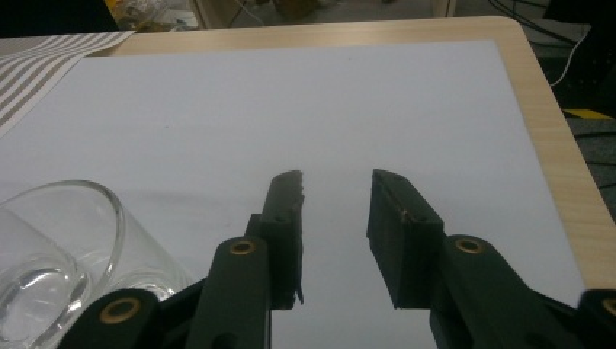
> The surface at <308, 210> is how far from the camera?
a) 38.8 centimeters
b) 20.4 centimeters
b
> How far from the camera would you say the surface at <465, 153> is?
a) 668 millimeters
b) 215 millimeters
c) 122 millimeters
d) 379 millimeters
b
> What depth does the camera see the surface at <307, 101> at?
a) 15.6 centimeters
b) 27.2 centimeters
b
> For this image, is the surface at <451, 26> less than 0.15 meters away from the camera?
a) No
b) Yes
a
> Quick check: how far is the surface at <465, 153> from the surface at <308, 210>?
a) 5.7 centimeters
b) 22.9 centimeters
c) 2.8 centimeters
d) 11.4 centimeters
d
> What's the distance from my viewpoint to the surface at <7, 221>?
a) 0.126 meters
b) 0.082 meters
a
